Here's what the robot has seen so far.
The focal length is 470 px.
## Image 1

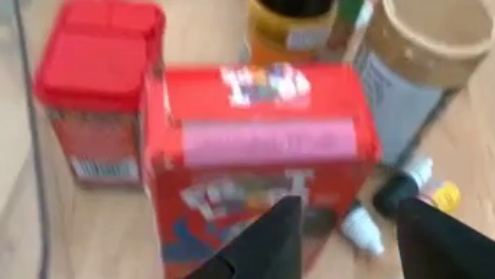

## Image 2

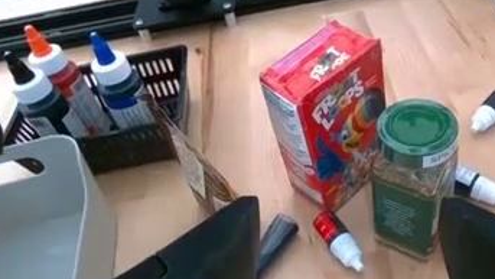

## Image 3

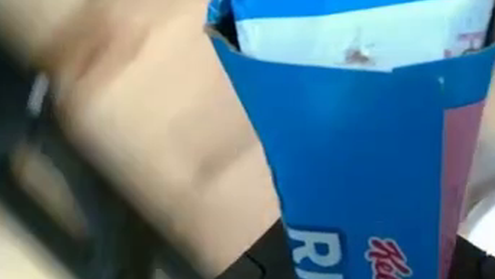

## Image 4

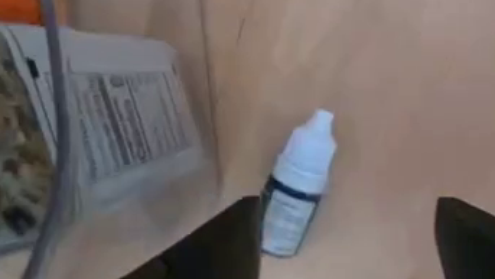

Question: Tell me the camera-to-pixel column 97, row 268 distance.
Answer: Approximately 193 mm.

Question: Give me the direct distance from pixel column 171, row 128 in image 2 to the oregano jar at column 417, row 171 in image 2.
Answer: Looks like 158 mm.

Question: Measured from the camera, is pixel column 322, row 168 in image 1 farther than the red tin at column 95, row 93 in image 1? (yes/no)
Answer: no

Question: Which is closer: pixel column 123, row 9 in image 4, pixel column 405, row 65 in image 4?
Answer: Pretty sure it's pixel column 405, row 65 in image 4.

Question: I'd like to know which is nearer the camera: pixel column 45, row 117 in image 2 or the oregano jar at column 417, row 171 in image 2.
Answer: The nearer one is the oregano jar at column 417, row 171 in image 2.

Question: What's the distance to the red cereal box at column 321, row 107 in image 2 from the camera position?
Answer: 288 mm or so.

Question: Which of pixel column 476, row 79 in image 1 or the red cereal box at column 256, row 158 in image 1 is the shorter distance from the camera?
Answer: The red cereal box at column 256, row 158 in image 1 sits closer.

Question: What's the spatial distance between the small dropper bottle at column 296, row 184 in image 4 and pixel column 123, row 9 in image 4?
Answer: Estimated: 88 mm.

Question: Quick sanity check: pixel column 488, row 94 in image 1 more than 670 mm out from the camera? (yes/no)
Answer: no

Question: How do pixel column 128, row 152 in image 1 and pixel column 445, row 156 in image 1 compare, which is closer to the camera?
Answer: I'd say pixel column 128, row 152 in image 1.

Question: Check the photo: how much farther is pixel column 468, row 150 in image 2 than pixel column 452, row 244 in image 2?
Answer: Something like 270 mm.

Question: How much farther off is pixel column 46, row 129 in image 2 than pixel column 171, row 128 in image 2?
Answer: 98 mm behind.

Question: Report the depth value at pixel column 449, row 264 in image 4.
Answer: Approximately 93 mm.

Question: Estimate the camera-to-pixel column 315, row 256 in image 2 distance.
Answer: 331 mm.

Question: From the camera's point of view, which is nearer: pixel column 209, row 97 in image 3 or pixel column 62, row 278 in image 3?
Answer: The nearer one is pixel column 209, row 97 in image 3.

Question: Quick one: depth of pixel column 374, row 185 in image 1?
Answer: Roughly 286 mm.

